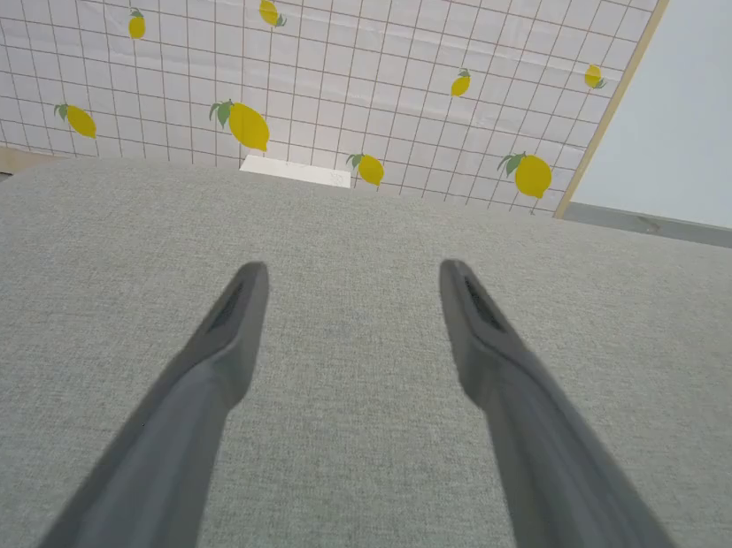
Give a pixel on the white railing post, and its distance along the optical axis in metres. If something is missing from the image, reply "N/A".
N/A
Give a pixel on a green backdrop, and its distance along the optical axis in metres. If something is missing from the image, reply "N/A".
N/A
